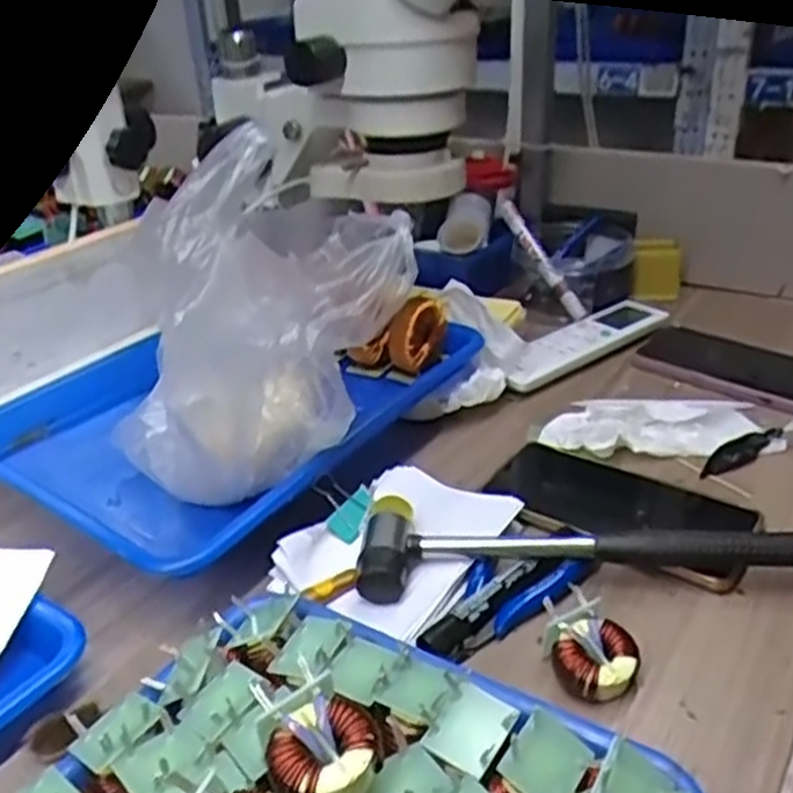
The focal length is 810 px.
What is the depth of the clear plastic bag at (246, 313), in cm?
49.8
